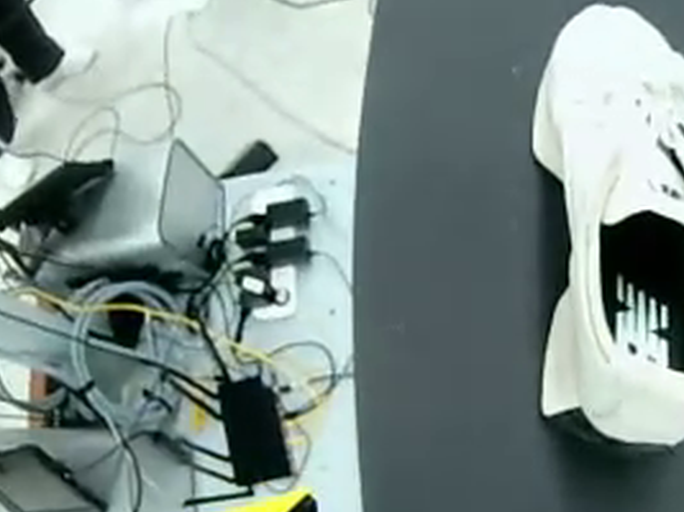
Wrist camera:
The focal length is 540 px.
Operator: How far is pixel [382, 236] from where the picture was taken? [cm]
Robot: 35.1
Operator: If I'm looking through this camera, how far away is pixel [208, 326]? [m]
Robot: 1.091
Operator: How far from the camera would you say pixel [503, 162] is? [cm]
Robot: 34.5
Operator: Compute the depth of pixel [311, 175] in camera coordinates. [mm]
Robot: 1159
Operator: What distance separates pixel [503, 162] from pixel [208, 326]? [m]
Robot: 0.861
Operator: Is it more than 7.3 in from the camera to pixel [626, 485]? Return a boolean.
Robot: true
